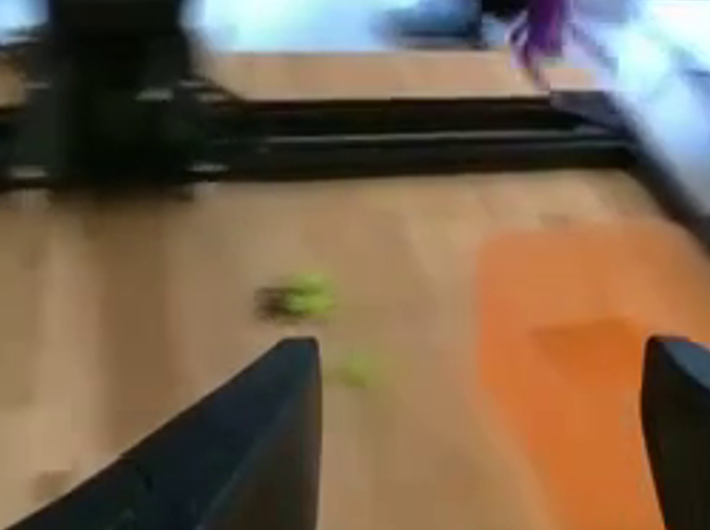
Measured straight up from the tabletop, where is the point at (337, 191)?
It's 0.0 inches up.
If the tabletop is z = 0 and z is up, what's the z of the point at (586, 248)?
It's 1.0 inches up.
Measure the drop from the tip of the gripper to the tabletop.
I'd estimate 11.2 inches.
